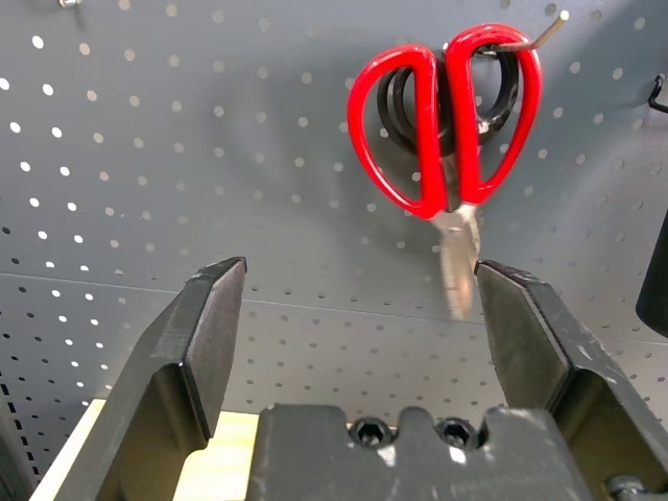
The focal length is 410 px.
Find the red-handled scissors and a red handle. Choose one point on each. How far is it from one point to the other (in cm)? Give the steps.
Red-handled scissors: at (460, 240), depth ≈ 25.1 cm
Red handle: at (415, 56), depth ≈ 18.2 cm
Difference across the image ≈ 9.0 cm
Depth difference = 25.1 - 18.2 = 6.9 cm
Total distance = √(difference across the image² + depth difference²) = √(9.0² + 6.9²) = 11.3 cm
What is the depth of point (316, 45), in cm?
21.9
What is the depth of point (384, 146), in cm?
24.5
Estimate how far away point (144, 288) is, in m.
0.293
